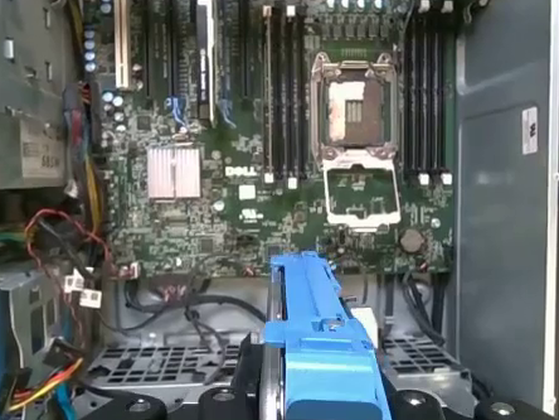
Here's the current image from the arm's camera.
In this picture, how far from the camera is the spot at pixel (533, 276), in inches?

Around 13.0 in

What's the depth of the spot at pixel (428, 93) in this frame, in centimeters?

Around 44.6 cm

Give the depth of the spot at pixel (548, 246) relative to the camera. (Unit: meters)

Around 0.312 m

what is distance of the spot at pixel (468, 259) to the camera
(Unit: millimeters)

Around 437 mm

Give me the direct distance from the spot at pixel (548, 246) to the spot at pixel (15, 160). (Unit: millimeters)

Around 338 mm

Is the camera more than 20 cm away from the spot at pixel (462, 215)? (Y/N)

Y

